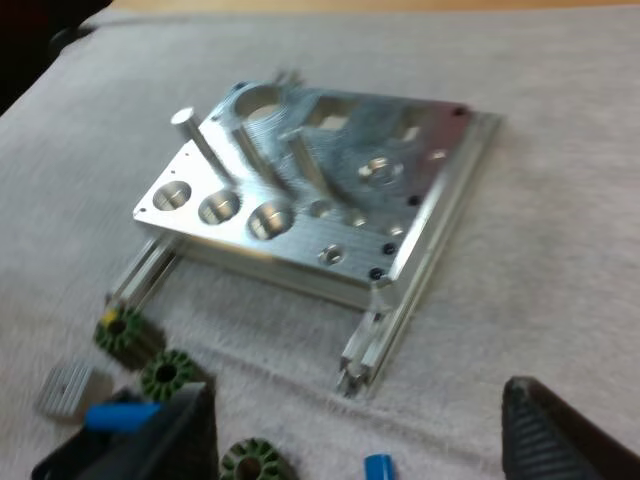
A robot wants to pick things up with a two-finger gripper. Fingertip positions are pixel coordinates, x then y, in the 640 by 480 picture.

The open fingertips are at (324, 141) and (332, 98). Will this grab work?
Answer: No

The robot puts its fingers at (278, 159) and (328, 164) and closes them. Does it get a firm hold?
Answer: Yes

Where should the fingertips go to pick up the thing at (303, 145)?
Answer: [[271, 171], [337, 150]]

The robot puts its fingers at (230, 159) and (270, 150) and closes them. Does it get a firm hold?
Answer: Yes

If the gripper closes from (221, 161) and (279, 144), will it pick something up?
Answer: Yes

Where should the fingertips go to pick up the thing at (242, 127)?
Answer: [[226, 154], [274, 152]]

